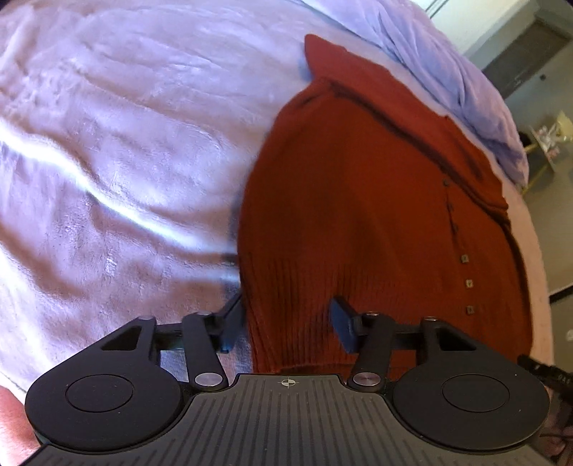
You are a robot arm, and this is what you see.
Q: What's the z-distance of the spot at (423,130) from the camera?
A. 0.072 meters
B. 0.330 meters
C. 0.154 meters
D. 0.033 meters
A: B
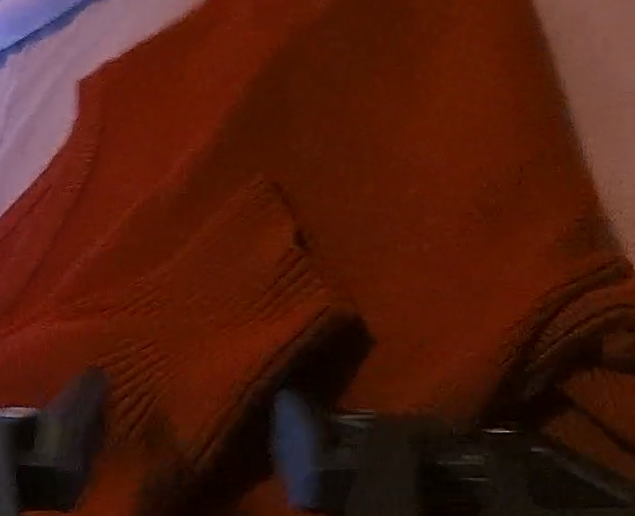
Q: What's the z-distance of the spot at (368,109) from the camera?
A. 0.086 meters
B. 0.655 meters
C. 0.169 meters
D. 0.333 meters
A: C
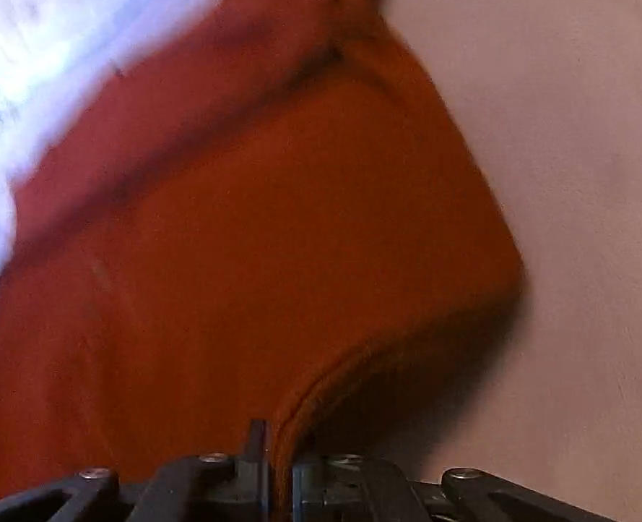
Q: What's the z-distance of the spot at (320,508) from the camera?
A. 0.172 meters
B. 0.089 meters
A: B
